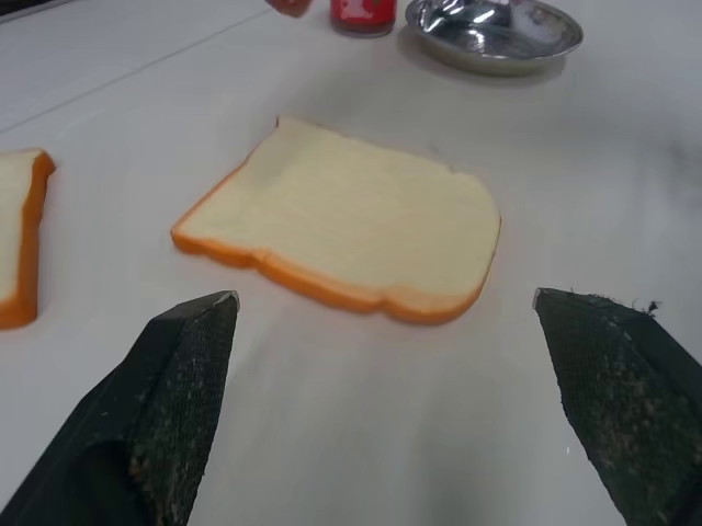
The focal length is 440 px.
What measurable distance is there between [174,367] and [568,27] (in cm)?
40.5

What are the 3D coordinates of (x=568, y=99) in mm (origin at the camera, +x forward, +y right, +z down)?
(317, 162, -126)

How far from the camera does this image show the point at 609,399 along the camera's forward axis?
0.239 ft

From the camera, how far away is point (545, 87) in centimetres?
32.9

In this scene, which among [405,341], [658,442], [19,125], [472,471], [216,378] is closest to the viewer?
[658,442]

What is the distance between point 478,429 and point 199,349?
10.7 cm

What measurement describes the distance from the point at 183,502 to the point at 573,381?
2.89 inches

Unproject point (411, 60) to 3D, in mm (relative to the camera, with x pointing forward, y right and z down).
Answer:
(345, 50, -167)

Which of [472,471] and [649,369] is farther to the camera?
[472,471]

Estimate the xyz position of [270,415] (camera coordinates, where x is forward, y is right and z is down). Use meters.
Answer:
(0.150, -0.027, 0.051)

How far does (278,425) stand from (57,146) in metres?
0.216

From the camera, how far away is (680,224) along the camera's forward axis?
0.745ft

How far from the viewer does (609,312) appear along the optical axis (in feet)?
0.248

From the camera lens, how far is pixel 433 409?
15.4cm

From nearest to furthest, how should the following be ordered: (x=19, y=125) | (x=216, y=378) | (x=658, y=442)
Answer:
1. (x=658, y=442)
2. (x=216, y=378)
3. (x=19, y=125)

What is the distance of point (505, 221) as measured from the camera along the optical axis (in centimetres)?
22.3

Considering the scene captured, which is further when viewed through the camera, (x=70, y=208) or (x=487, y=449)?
(x=70, y=208)

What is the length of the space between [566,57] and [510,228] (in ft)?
0.806

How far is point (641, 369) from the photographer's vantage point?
0.065 meters

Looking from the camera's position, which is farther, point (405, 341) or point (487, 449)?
point (405, 341)

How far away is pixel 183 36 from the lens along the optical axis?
13.96 inches

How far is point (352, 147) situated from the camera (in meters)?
0.243

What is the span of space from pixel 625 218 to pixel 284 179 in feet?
0.592
